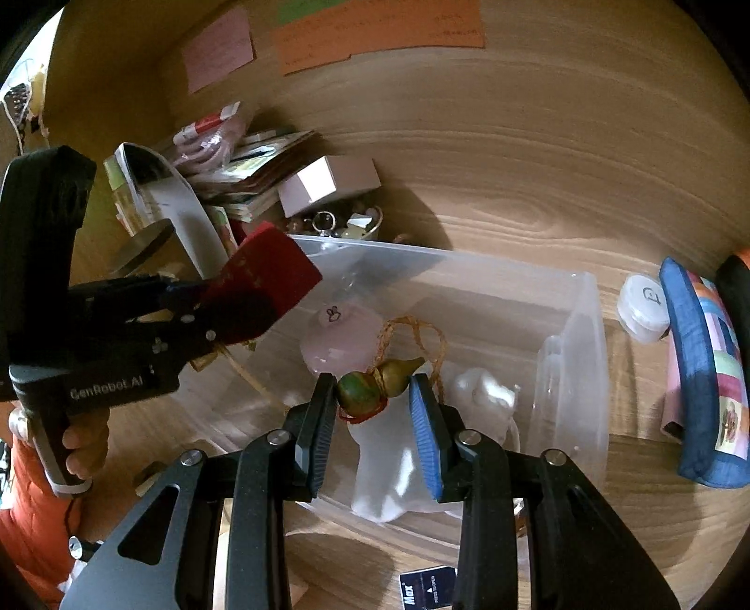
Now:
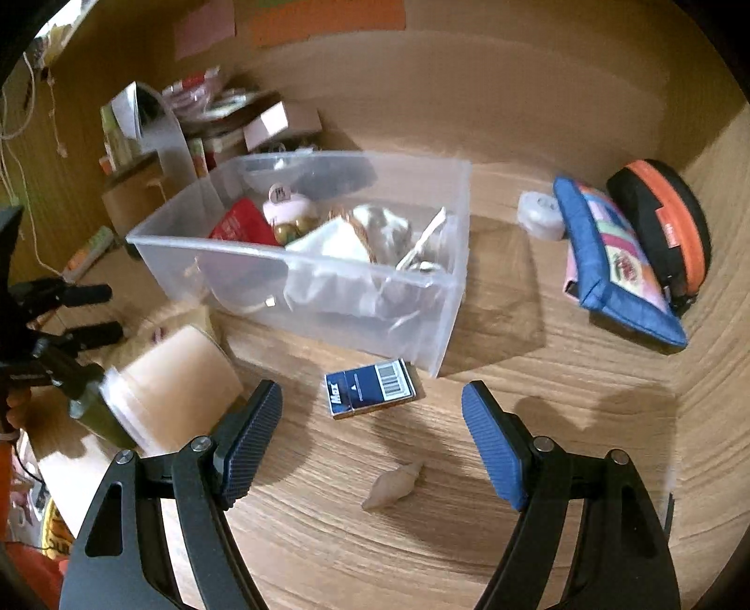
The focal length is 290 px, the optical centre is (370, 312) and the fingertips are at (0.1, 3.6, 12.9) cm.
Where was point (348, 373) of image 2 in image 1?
[424, 575]
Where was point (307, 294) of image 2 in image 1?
[383, 513]
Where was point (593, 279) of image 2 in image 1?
[700, 455]
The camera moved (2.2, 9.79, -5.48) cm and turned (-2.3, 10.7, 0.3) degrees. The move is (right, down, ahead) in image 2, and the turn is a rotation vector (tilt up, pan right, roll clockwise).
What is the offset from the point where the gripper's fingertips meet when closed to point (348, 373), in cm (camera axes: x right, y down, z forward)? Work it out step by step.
Same point in image 1: (424, 575)
Lens distortion: too large to triangulate
Estimated depth ≈ 16.7 cm
Right of the camera = (x - centre x) · depth / focal length = (348 - 370) · 16.7 / 290 = -1.3 cm
Down from the camera = (y - centre y) · depth / focal length = (373 - 312) · 16.7 / 290 = 3.5 cm
Offset = (right, down, depth) - fingertips = (-1.3, 3.5, 16.7) - (0.1, 3.6, 12.9) = (-1.4, -0.1, 3.8) cm
Between the fingers? no
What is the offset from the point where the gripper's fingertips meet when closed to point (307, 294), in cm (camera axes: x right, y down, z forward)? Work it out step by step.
Same point in image 1: (383, 513)
Lens distortion: too large to triangulate
Estimated depth ≈ 15.5 cm
Right of the camera = (x - centre x) · depth / focal length = (307 - 370) · 15.5 / 290 = -3.4 cm
Down from the camera = (y - centre y) · depth / focal length = (294 - 312) · 15.5 / 290 = -1.0 cm
Offset = (right, down, depth) - fingertips = (-3.4, -1.0, 15.5) - (0.1, 3.6, 12.9) = (-3.5, -4.6, 2.6) cm
Between the fingers? no
